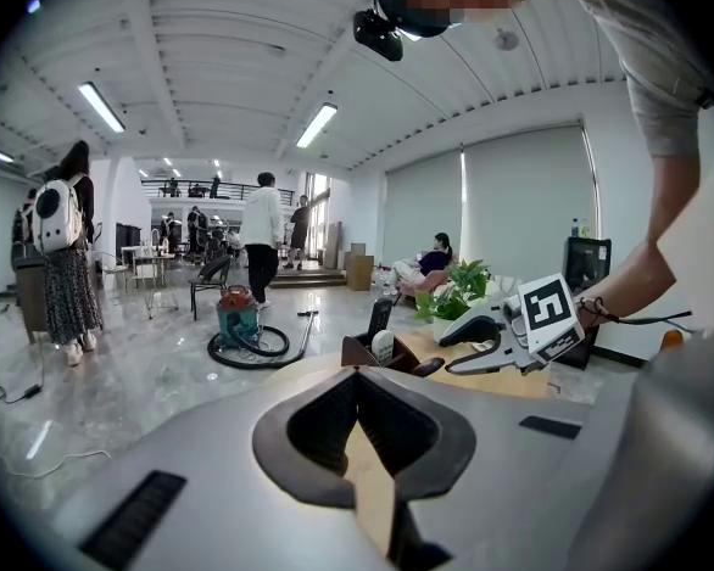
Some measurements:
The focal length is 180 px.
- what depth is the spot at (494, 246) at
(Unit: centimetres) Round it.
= 212
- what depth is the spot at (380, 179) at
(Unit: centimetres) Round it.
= 353
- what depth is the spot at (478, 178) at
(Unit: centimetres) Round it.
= 214
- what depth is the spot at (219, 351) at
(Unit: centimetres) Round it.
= 113
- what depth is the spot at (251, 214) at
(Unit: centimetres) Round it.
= 177
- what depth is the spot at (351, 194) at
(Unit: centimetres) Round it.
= 431
